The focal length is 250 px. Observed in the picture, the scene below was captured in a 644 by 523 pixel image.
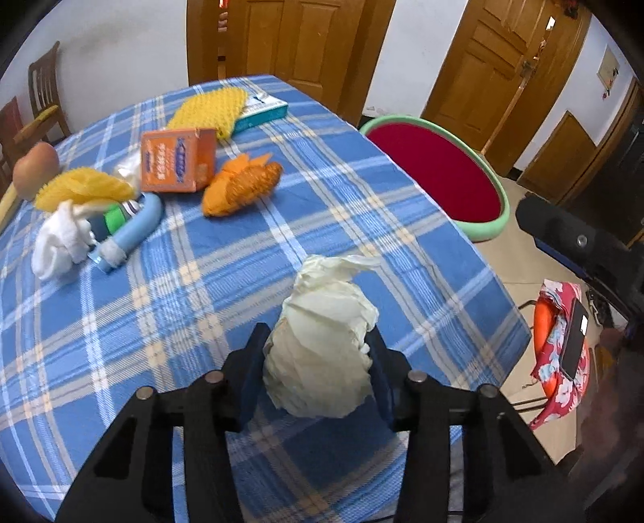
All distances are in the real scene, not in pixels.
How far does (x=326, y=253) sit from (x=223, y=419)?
11.9 cm

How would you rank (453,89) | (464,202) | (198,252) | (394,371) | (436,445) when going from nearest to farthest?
1. (436,445)
2. (394,371)
3. (198,252)
4. (464,202)
5. (453,89)

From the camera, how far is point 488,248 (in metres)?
1.02

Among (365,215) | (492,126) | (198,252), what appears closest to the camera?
(198,252)

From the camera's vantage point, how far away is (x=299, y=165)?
0.21m

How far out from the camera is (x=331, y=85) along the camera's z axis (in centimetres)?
121.4

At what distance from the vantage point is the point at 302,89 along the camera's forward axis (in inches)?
49.61

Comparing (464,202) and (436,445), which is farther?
(464,202)

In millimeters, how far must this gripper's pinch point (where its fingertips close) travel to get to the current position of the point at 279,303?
28

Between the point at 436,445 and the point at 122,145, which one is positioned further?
the point at 122,145

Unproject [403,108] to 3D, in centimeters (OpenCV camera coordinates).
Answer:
(48.4, -90.8, 115.2)

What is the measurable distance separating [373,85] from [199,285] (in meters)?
1.37

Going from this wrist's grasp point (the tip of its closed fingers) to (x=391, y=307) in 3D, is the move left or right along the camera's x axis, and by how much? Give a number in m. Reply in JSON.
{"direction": "right", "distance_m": 0.045}

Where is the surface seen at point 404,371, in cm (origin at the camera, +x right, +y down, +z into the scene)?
(3.1, 3.9, 8.2)

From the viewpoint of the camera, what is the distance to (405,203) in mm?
204

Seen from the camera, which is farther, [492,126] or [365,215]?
[492,126]

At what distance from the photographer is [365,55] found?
87.9 cm

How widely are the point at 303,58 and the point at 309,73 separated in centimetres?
10.6

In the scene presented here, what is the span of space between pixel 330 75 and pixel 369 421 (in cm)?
160.8

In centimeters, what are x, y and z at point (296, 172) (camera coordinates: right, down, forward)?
(-1.9, -7.9, 19.8)

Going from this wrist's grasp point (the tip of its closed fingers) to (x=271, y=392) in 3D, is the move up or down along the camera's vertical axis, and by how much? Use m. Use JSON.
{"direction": "down", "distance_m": 0.020}

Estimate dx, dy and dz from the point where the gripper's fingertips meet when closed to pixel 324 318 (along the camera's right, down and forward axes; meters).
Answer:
(0.002, -0.015, -0.035)

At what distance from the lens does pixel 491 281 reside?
0.18 m

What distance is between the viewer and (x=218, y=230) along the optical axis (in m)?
0.16

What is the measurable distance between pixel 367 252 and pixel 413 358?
77 millimetres

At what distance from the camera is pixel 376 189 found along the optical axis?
20.6 cm

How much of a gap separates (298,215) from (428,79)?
1.40 meters
